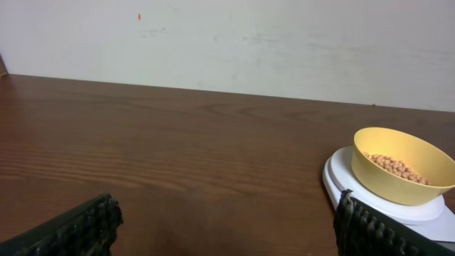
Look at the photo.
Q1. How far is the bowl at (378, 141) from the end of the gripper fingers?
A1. From the end effector fingertips to the bowl at (378, 141) it is 33.3 centimeters.

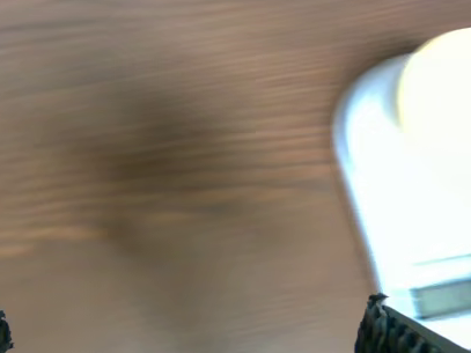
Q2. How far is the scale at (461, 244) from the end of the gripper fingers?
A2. From the end effector fingertips to the scale at (461, 244) it is 26.4 centimeters.

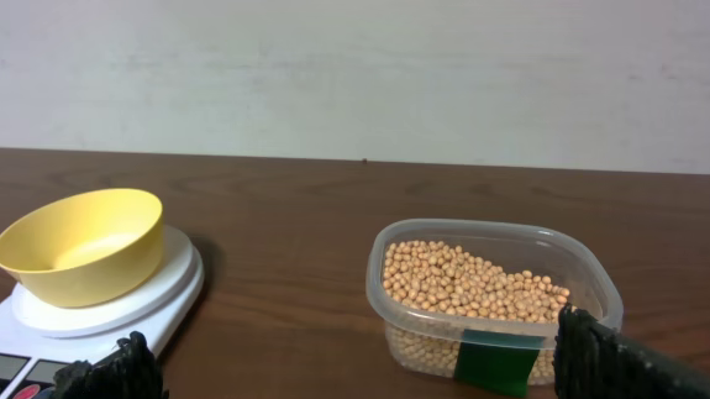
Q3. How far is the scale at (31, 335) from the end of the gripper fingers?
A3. From the end effector fingertips to the scale at (31, 335) it is 31.2 centimeters.

